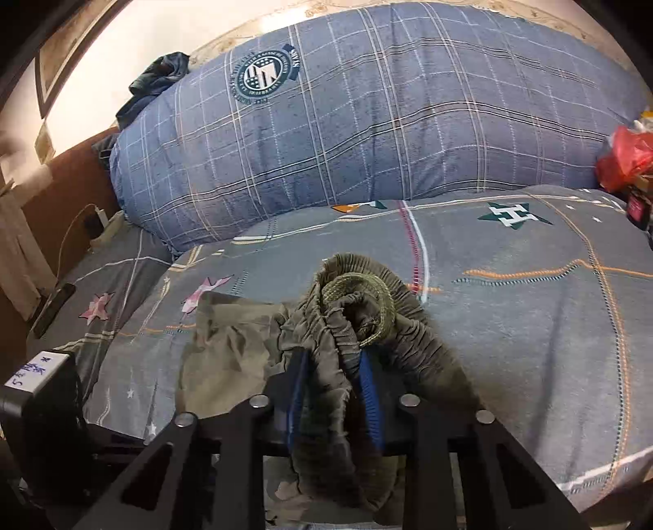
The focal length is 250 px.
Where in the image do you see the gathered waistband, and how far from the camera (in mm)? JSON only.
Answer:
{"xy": [355, 301], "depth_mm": 137}

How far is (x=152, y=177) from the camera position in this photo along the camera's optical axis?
514 millimetres

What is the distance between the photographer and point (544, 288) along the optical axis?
0.18m

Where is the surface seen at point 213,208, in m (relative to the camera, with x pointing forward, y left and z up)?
(0.534, 0.274, 0.181)

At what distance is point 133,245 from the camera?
0.49 meters

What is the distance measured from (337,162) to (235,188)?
9.08 inches

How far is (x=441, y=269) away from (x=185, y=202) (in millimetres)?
589

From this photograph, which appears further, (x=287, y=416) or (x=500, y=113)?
(x=500, y=113)

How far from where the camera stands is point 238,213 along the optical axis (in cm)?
53.5

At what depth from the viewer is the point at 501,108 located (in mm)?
335

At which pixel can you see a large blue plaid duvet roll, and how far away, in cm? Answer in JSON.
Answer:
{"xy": [367, 122], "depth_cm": 41.1}

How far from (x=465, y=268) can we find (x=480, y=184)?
0.33 m

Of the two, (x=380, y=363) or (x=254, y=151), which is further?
(x=254, y=151)

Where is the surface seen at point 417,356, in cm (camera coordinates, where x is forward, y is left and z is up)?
(12.5, -4.7, -3.8)

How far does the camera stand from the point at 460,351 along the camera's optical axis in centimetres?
16.9

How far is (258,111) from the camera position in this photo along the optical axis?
426mm

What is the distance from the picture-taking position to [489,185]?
426 millimetres

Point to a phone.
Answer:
(53, 309)

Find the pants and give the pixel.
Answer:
(229,347)

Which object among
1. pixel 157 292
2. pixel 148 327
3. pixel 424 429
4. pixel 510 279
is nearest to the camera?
pixel 424 429

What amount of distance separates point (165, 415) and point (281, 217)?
0.39 m
